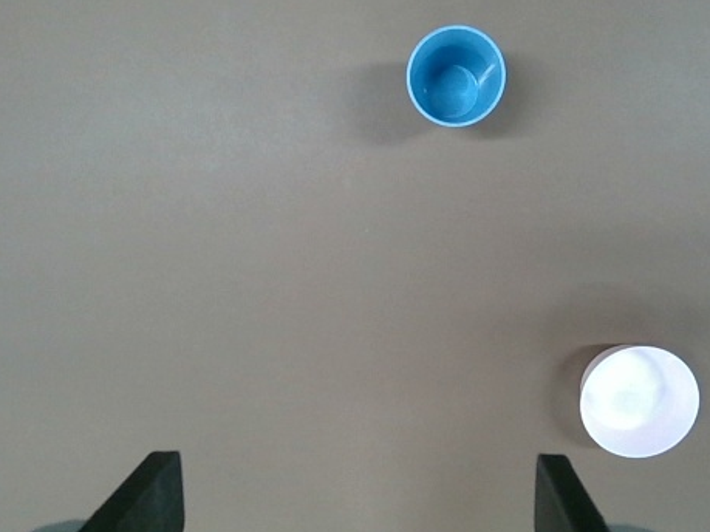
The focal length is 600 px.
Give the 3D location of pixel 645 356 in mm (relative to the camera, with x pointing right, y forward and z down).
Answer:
(301, 599, 94)

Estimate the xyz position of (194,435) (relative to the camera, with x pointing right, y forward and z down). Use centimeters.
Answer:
(-18.1, 69.0, 19.1)

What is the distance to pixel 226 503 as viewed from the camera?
0.699m

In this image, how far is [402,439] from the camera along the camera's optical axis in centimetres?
66.2

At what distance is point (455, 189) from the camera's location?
2.010ft

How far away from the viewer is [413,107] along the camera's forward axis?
0.605 metres

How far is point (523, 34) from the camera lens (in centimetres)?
58.1

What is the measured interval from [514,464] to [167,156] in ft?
1.641

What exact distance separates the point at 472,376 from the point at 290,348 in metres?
0.200

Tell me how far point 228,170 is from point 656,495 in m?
0.585

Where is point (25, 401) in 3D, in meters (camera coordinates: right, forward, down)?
(-0.374, 0.706, 0.154)

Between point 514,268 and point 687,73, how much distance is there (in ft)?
0.844

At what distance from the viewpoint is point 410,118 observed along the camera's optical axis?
607mm

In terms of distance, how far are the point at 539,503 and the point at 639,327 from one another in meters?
0.535

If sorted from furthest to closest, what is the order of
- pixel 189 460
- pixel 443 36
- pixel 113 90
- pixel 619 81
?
pixel 189 460 > pixel 113 90 > pixel 619 81 > pixel 443 36

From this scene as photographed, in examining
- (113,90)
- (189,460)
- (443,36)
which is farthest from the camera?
(189,460)

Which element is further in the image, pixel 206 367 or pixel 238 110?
pixel 206 367

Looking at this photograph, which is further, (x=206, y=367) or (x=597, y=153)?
(x=206, y=367)

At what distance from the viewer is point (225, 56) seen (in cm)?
61.7

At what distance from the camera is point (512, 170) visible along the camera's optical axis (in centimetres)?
60.3

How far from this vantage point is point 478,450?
2.148 ft

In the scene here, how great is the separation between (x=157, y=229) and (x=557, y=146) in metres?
0.429

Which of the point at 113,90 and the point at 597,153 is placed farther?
the point at 113,90
